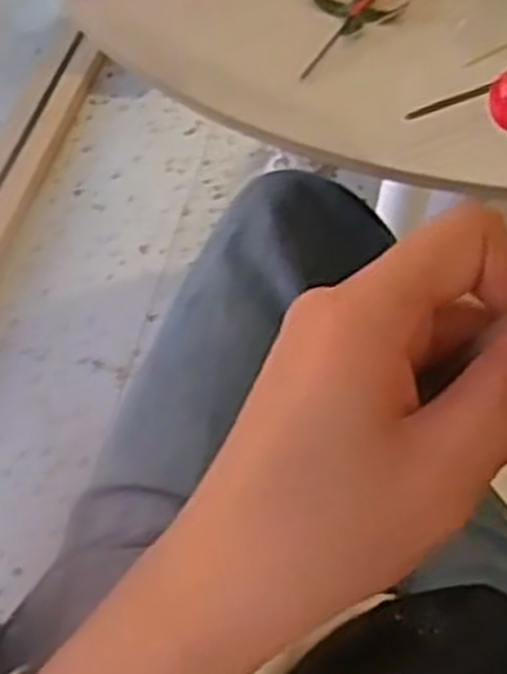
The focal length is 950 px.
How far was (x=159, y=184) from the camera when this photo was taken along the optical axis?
153.8 centimetres

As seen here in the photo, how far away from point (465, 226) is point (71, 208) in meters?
1.301

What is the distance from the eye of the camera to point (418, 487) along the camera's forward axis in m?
0.226

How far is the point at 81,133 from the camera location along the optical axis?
1.589 meters

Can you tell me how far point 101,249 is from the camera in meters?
1.426

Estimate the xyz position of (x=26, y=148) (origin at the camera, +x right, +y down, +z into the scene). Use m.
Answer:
(-0.368, -0.306, 1.502)

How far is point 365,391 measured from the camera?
0.749 feet

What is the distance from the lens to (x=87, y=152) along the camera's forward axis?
5.113 ft

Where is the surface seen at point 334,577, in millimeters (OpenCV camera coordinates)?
(18, 55, 228)

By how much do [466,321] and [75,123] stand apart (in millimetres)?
1451

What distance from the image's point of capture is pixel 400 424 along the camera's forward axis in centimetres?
22.7

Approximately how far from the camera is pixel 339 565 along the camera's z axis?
8.98 inches

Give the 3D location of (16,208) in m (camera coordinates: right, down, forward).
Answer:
(-0.364, -0.198, 1.425)

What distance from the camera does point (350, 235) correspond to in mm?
666
